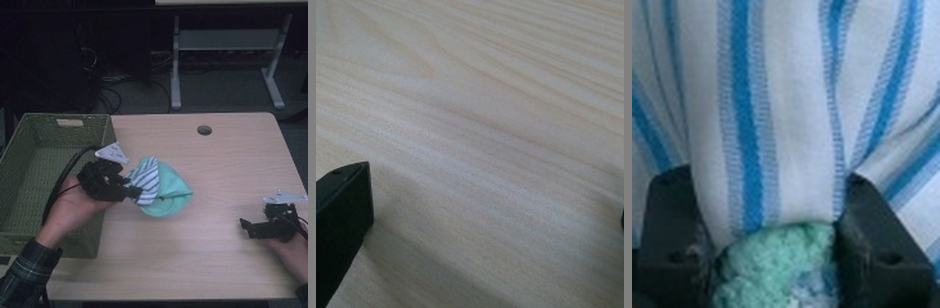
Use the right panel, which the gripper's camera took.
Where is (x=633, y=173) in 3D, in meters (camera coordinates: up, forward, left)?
(-0.004, 0.110, 0.028)

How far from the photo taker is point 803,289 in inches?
3.39

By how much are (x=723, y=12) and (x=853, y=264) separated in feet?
0.128

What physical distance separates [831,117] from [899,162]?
0.076ft

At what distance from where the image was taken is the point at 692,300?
7.6 centimetres

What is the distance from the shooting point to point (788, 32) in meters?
0.087

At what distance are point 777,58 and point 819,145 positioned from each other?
1.4cm

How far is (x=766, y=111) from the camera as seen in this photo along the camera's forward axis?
0.087 metres

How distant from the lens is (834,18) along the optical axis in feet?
0.296

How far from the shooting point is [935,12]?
10.1 centimetres

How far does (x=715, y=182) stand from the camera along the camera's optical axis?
3.42 inches

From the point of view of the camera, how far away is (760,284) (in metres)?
0.084

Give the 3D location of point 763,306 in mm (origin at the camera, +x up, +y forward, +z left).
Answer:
(-21, 83, 3)

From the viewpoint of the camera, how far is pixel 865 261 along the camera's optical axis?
0.079 metres

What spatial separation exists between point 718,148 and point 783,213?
13 mm

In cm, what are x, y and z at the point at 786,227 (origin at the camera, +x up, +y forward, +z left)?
(-1.1, 8.9, 0.0)

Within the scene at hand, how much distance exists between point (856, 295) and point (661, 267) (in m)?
0.026
